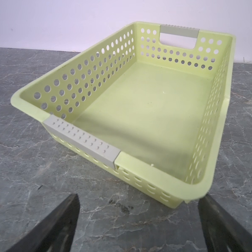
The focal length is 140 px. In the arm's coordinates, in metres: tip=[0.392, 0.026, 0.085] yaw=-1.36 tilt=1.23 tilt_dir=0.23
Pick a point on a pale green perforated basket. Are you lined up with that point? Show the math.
Pale green perforated basket: pixel (87, 76)
Where the gripper would land if lowered vertically: (139, 225)
Offset right in the image ≈ -0.083 m
Offset up in the image ≈ 0.185 m
Image right, in the arm's axes = (cos(yaw), sin(yaw)) = (cos(-1.36), sin(-1.36)) = (0.209, -0.978)
Image up, in the arm's axes = (-sin(yaw), cos(yaw)) = (0.978, 0.209)
Move = offset right · image right + offset up · image up = -0.083 · (0.209, -0.978) + 0.185 · (0.978, 0.209) = (0.164, 0.120) m
Target = tip + move = (0.392, 0.026) + (0.164, 0.120) = (0.556, 0.146) m
Distance to move = √(0.164² + 0.120²) = 0.203 m
Lined up (within 0.02 m)? 0.203 ≥ 0.02, so no
